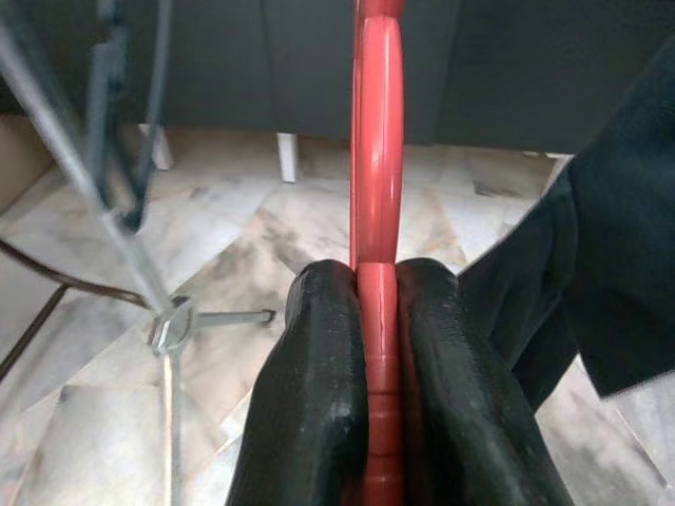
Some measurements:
Query: Relative to the camera, is the surface at (378, 363) nearer than the surface at (251, 36)?
Result: yes
Query: Can you tell how far the surface at (169, 325) is from the camera?
Result: 56.0 centimetres
Query: Next: the surface at (96, 335) or the surface at (175, 240), which is closer to the camera?
Result: the surface at (96, 335)
Query: How far away from the viewer does the surface at (218, 413) sit?
Result: 78.7 centimetres
Query: The surface at (266, 302): less than 50 centimetres from camera?
Result: no
